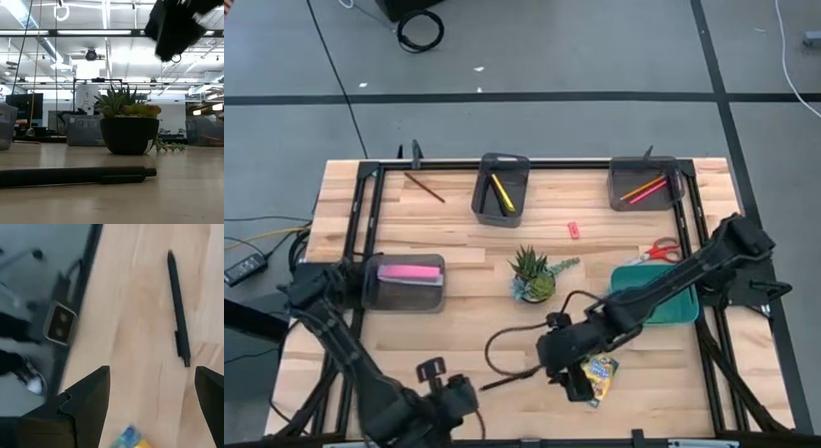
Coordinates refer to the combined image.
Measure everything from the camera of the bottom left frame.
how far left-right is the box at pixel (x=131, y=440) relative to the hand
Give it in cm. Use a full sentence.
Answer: Centering the tool tip on the box at pixel (x=131, y=440) calls for a sideways translation of 1.4 cm to the left.
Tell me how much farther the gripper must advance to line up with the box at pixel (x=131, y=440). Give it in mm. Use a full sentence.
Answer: The forward distance from the fingertips along the gripper's axis to the box at pixel (x=131, y=440) is 69 mm.
